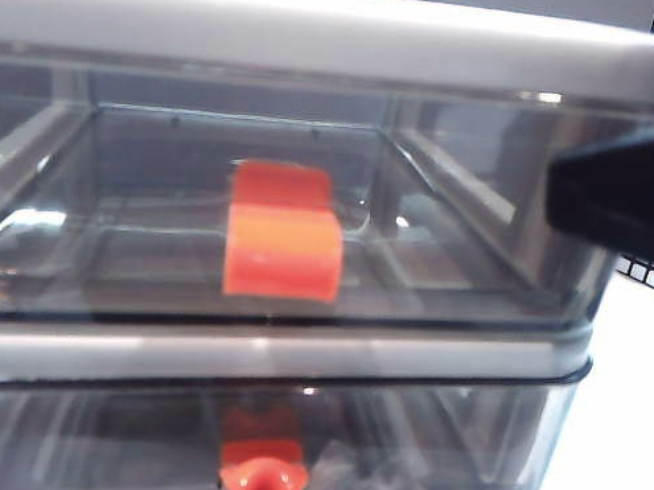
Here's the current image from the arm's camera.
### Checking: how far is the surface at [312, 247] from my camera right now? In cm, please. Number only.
9.3

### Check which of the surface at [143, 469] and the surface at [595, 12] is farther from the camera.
surface at [595, 12]

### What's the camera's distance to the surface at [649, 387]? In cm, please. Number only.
48.5

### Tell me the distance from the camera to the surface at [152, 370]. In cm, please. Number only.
10.5

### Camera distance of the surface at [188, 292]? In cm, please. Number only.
10.3

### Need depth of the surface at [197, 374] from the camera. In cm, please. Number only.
10.7

